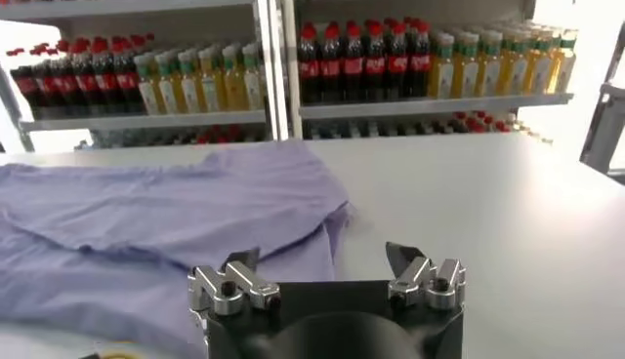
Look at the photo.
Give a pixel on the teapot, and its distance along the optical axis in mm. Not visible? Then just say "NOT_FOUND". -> NOT_FOUND
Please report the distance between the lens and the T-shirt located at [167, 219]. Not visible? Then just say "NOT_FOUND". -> About 363 mm.
